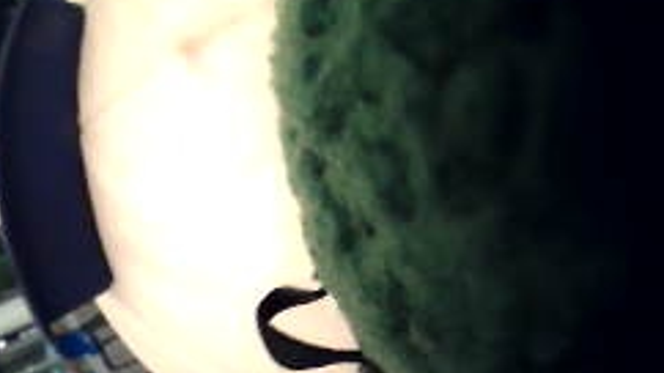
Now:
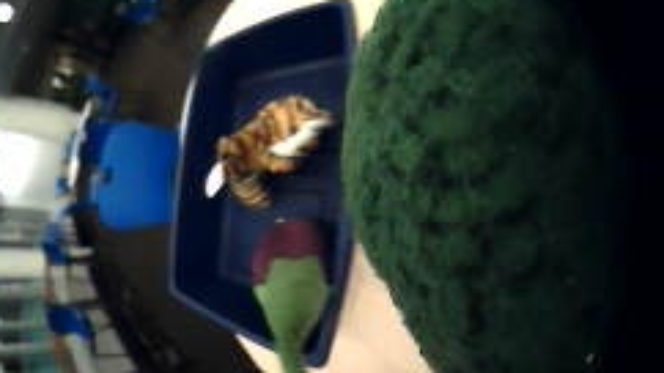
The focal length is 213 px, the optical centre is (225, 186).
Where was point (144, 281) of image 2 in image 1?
hidden
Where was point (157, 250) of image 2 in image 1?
hidden
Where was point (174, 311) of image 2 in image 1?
hidden
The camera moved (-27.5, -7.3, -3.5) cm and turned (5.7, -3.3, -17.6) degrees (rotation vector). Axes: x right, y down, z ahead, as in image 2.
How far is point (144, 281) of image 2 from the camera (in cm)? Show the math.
Same point in image 1: hidden, so can't triangulate
Depth by eye ≈ 205.9 cm
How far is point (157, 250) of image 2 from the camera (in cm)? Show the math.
Same point in image 1: hidden, so can't triangulate
Depth by eye ≈ 192.2 cm
